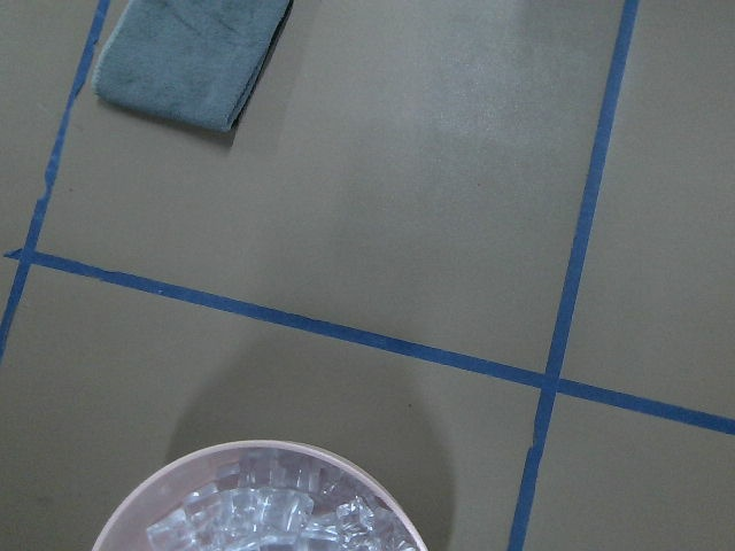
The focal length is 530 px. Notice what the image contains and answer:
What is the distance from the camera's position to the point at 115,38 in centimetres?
40.9

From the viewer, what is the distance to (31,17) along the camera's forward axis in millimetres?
434

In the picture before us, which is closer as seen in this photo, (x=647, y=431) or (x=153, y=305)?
(x=647, y=431)

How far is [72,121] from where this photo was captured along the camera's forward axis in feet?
1.378

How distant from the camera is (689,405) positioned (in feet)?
1.164

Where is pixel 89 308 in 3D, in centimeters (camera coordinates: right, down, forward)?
(-21.2, 2.6, 40.3)

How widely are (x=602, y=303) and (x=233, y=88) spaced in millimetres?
305

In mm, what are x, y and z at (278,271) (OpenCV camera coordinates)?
(-67, -2, 392)

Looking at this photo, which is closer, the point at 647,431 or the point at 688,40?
the point at 647,431

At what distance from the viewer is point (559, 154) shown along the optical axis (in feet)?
1.247

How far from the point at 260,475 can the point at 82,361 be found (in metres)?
0.179

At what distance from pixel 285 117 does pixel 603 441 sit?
12.76 inches

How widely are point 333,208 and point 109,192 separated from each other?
17.6 centimetres

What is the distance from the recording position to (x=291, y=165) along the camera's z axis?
1.309 feet

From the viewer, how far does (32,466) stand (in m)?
0.394

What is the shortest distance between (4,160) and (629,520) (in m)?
0.534

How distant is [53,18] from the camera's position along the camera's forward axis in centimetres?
43.2

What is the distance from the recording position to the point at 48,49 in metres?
0.429

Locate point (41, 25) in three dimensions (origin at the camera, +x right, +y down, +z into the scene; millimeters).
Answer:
(-268, -203, 432)

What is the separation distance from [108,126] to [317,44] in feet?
0.578

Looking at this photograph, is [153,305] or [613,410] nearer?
[613,410]
